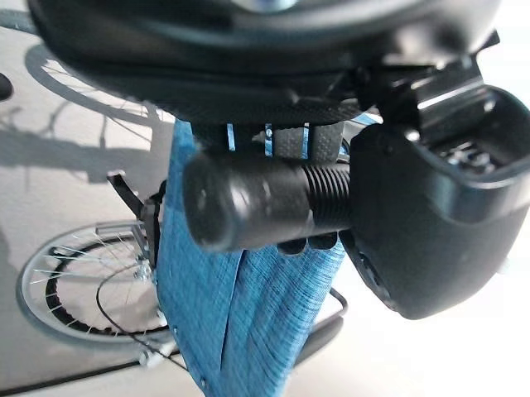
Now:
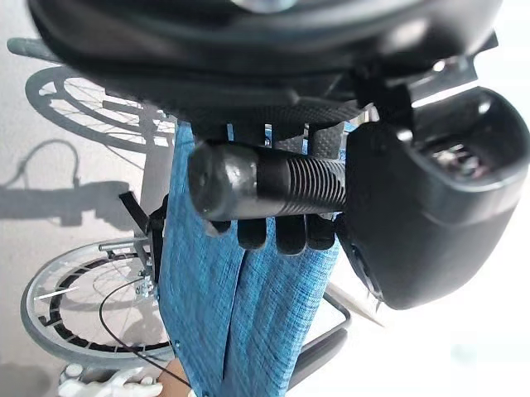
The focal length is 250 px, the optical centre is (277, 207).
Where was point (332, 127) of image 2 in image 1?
on the gripper
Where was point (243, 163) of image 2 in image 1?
moved
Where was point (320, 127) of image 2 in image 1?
on the gripper
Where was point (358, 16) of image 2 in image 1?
on the gripper
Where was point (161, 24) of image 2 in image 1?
on the gripper
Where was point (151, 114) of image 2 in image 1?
hidden
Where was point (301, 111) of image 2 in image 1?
on the gripper
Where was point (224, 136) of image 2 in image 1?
on the gripper
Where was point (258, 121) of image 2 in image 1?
on the gripper
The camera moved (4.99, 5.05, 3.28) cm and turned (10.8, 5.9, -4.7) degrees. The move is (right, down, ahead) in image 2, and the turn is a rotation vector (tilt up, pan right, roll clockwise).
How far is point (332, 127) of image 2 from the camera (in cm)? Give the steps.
In image 1: it moves with the camera, so can't triangulate
Estimated depth ≈ 10.9 cm
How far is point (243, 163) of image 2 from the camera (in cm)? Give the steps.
In image 1: it moved, so can't triangulate
Estimated depth ≈ 8.1 cm
